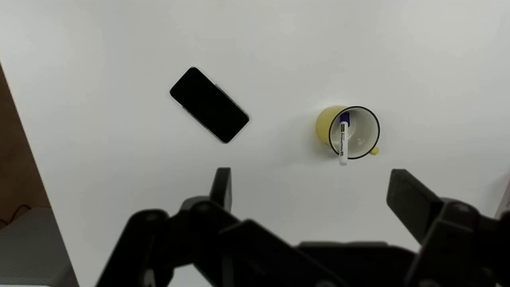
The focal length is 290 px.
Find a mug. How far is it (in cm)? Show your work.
Pixel: (363, 132)
Endpoints: (316, 132), (379, 132)
Apparent span = 379 − 316 = 63 px
Physical span ≈ 11.3 cm
Depth = focal length × physical span ÷ apparent span = 290 × 11.3 ÷ 63 = 52.0 cm
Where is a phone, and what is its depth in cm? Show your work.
Pixel: (201, 97)
Endpoints: (180, 78), (238, 131)
Apparent span = √((238 − 180)² + (131 − 78)²) = 79 px
Physical span ≈ 14.8 cm
Depth = focal length × physical span ÷ apparent span = 290 × 14.8 ÷ 79 = 54.3 cm
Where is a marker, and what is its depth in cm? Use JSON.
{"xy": [344, 116], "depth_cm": 56.2}
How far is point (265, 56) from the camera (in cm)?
55.2
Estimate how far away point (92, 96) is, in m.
0.530
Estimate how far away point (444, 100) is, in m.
0.620
